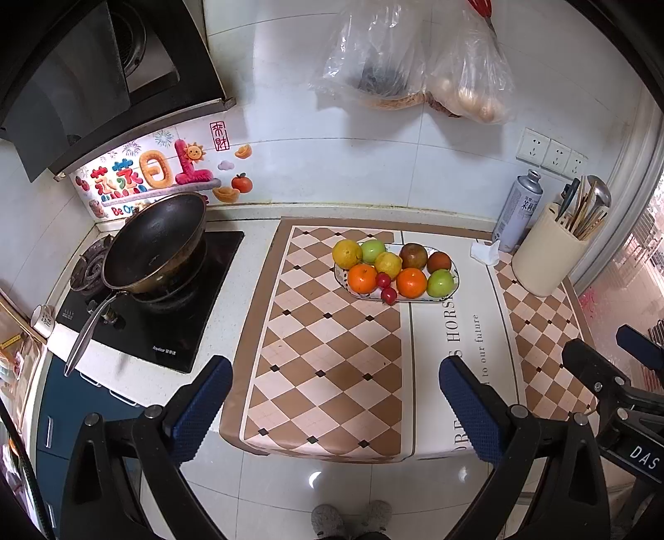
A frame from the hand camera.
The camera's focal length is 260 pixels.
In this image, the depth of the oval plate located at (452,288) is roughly 484 mm.
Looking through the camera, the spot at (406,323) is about 484 mm away.
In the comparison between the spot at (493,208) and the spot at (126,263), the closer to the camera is the spot at (126,263).
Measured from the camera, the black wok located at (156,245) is 547 mm away.
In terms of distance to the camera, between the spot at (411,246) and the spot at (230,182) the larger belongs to the spot at (230,182).
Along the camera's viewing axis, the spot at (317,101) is 436 mm out.
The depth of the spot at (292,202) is 667 mm.
